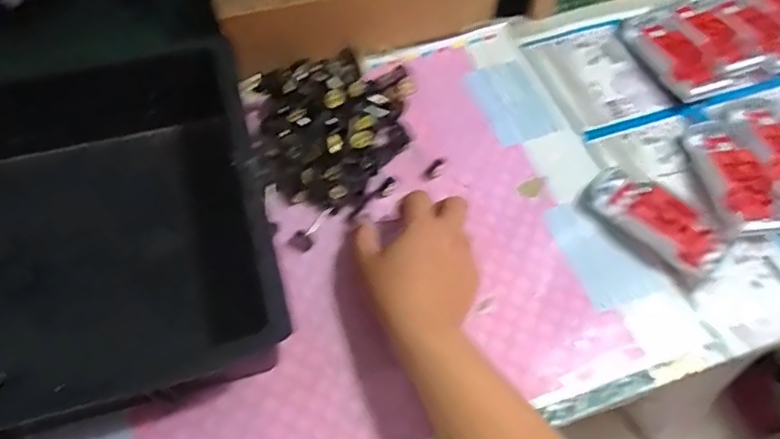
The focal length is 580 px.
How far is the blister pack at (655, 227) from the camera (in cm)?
53.6
